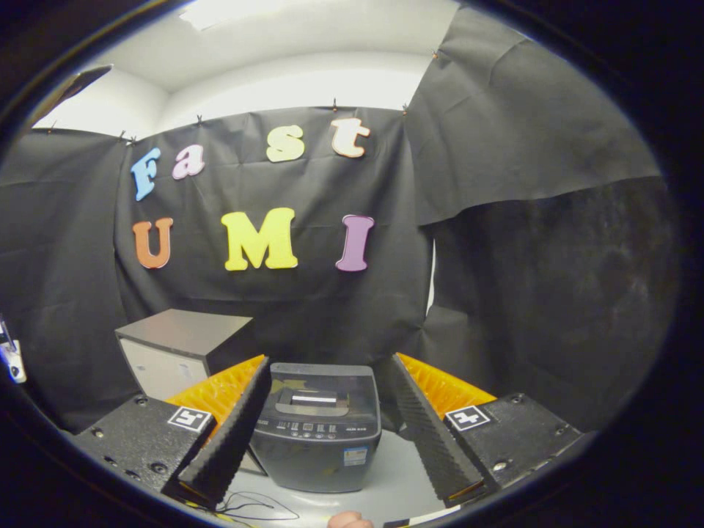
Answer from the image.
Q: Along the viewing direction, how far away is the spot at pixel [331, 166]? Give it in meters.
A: 0.946
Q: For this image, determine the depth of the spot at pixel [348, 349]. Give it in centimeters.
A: 103.8
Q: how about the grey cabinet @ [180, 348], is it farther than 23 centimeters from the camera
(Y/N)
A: Y
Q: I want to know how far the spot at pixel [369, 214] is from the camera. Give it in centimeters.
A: 99.3
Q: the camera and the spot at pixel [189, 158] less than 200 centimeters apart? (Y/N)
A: Y
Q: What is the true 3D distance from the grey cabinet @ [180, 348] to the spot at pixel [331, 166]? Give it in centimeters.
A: 95.4
